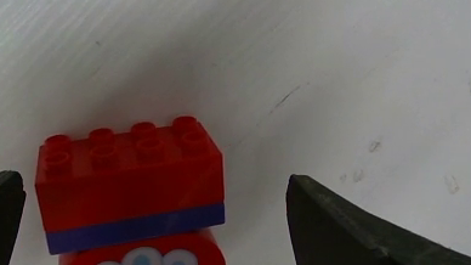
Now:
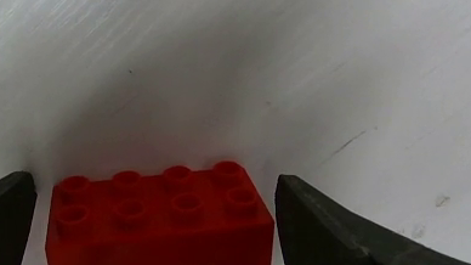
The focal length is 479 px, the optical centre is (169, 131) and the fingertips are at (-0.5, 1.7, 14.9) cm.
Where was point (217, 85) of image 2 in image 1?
[171, 52]
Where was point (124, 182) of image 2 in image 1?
[98, 135]
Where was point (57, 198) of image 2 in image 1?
[43, 155]
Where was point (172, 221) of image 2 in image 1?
[138, 159]
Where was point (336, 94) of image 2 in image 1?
[272, 54]
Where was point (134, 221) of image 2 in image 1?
[106, 159]
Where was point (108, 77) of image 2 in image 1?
[80, 48]
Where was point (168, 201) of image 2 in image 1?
[134, 144]
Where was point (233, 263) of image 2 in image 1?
[192, 193]
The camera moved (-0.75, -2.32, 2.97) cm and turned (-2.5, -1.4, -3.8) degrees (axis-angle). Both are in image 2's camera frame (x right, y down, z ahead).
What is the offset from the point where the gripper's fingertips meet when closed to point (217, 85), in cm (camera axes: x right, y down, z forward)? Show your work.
In image 1: (171, 52)
Lens distortion: small
Without the rotation = (171, 52) rotated by (2.5, 1.4, 3.8) degrees = (189, 31)
Disparity in y = 31 − 85 = -54 px
Pixels from centre = 31 − 131 = -100 px
Depth = (focal length × move down − pixels from centre × move ahead) / disparity = (479 × (-2.32) − (-100) × 2.97) / (-54) = (-1111.28 − (-297)) / (-54) = -814.28 / (-54) = 15.1 cm
Right of the camera = (x − centre x) × depth / focal length = (217 − 169) × 15.1 / 479 = 1.5 cm
Down from the camera = (y − centre y) × depth / focal length = (85 − 131) × 15.1 / 479 = -1.5 cm
From the fingertips = (right, down, depth) − fingertips = (1.5, -1.5, 15.1) − (-0.5, 1.7, 14.9) = (2.0, -3.2, 0.2) cm
If I closed now, would that point be between the fingertips? no
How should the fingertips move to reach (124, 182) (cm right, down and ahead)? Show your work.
In image 1: (98, 135)
Lens distortion: small
Without the rotation = (98, 135) rotated by (2.5, 1.4, 3.8) degrees = (110, 110)
Disparity in y = 110 − 182 = -72 px
Pixels from centre = 110 − 131 = -21 px
Depth = (focal length × move down − pixels from centre × move ahead) / disparity = (479 × (-2.32) − (-21) × 2.97) / (-72) = (-1111.28 − (-62.37)) / (-72) = -1048.91 / (-72) = 14.6 cm
Right of the camera = (x − centre x) × depth / focal length = (124 − 169) × 14.6 / 479 = -1.4 cm
Down from the camera = (y − centre y) × depth / focal length = (182 − 131) × 14.6 / 479 = 1.6 cm
From the fingertips = (right, down, depth) − fingertips = (-1.4, 1.6, 14.6) − (-0.5, 1.7, 14.9) = (-0.9, -0.1, -0.3) cm
If I closed now, would that point be between the fingertips? yes
